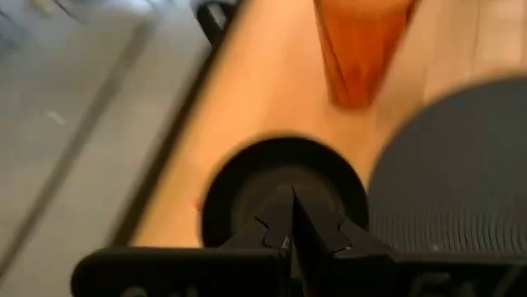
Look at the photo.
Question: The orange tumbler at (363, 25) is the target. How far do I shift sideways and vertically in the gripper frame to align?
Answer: Right: 2.7 inches / up: 3.1 inches.

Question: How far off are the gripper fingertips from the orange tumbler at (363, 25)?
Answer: 6.9 inches.

